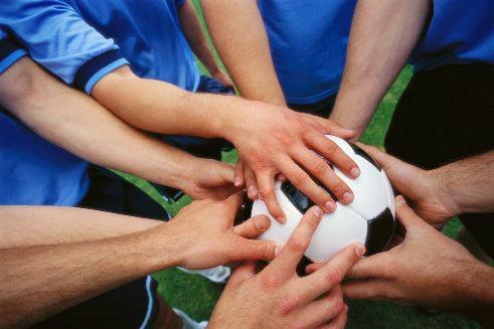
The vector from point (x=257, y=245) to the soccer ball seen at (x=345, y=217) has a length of 13.1 cm.
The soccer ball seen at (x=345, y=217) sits 65.0 cm from the camera.
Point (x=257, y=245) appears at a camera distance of 65.3 cm.
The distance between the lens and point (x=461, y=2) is 69.2 cm.
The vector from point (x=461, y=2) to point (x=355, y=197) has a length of 33.6 cm.
